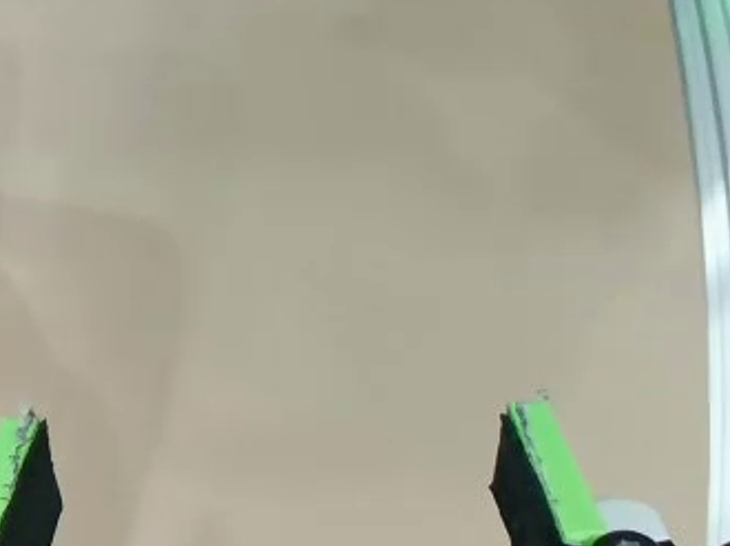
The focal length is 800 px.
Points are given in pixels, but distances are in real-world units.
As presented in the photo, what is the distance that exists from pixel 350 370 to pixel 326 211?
0.09 m

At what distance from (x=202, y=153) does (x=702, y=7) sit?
1.794 ft

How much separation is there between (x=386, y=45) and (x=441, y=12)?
0.05m

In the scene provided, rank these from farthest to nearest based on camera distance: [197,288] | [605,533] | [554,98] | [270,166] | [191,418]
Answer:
[554,98], [270,166], [197,288], [191,418], [605,533]

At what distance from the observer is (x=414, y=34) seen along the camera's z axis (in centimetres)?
48.4

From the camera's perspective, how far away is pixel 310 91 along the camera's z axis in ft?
1.51

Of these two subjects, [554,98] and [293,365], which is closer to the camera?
[293,365]

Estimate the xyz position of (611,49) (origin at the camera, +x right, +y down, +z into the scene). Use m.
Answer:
(0.161, -0.140, 0.486)

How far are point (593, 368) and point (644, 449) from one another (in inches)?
1.89

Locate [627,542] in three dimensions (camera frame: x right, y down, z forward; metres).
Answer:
(0.036, 0.037, 0.102)

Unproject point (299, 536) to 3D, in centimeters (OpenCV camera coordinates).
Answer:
(-2.7, 11.6, 34.2)

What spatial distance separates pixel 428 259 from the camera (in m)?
0.41

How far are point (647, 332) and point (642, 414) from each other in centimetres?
4.4

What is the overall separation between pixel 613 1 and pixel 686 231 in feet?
0.59

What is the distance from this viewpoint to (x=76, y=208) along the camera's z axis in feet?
1.36

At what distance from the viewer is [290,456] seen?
0.36 m

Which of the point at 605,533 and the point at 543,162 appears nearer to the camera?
the point at 605,533

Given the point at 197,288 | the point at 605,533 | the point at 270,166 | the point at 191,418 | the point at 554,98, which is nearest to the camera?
the point at 605,533

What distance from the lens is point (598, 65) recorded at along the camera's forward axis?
47.9 centimetres

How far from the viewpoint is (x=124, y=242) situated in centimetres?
40.7

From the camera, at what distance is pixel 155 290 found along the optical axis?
395mm

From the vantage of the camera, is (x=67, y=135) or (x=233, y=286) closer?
(x=233, y=286)

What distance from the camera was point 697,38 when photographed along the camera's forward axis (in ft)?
2.29
